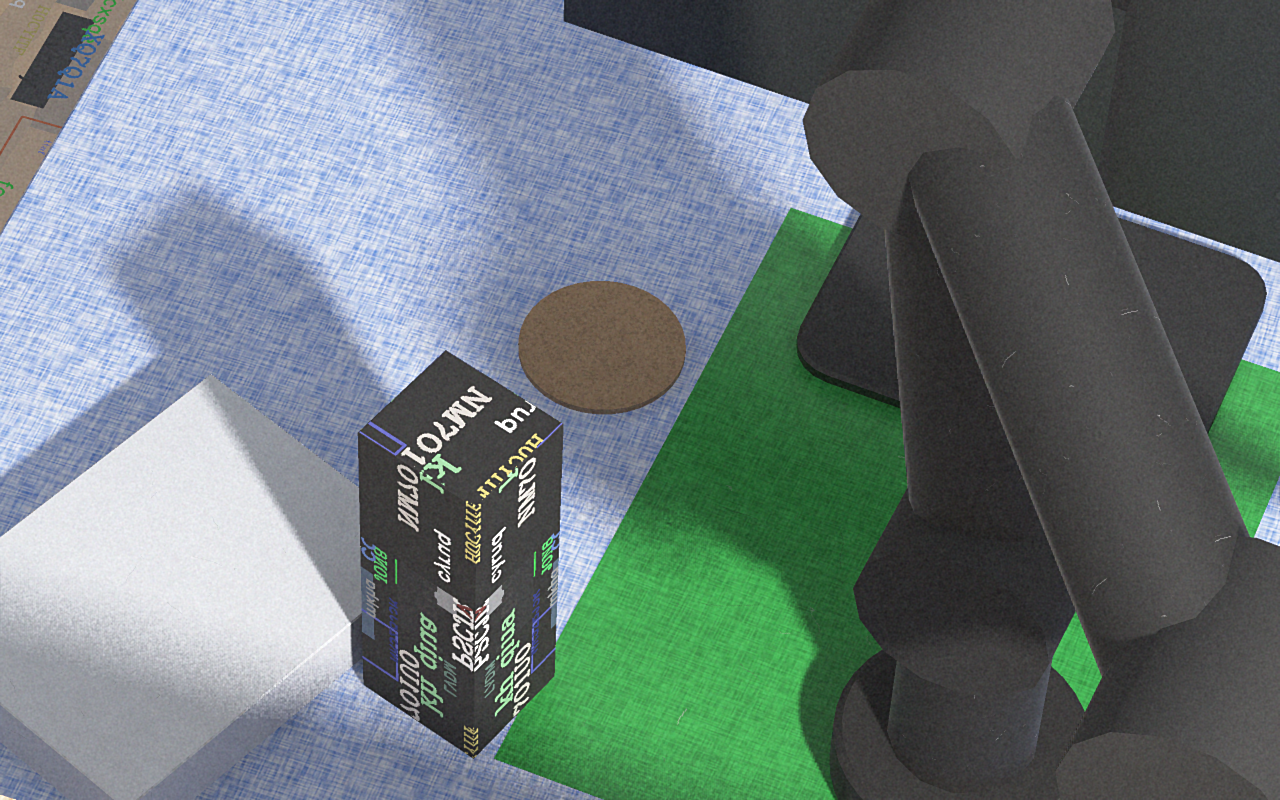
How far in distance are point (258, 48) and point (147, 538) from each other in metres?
0.376

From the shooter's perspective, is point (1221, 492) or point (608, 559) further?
point (608, 559)

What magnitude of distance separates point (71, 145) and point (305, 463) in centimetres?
28.6

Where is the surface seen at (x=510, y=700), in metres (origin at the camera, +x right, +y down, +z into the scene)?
(-0.063, 0.147, 2.145)

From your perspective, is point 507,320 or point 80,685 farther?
point 507,320

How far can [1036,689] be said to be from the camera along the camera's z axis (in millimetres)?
2055

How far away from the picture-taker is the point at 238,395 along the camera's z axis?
2.237m

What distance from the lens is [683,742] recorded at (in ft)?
7.074

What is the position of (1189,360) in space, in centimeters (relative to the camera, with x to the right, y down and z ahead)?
(29.0, -2.1, 230.9)

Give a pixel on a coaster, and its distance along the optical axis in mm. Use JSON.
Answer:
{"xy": [601, 347], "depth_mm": 2309}

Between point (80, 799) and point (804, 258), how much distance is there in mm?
512

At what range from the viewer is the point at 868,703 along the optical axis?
6.995 ft

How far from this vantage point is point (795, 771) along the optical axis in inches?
84.55

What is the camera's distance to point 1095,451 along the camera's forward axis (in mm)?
1693

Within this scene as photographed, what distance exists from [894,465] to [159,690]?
40.9 cm

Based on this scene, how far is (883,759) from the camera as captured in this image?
2112 mm

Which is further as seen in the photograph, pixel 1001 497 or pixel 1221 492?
pixel 1001 497

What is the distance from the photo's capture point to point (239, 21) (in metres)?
2.454
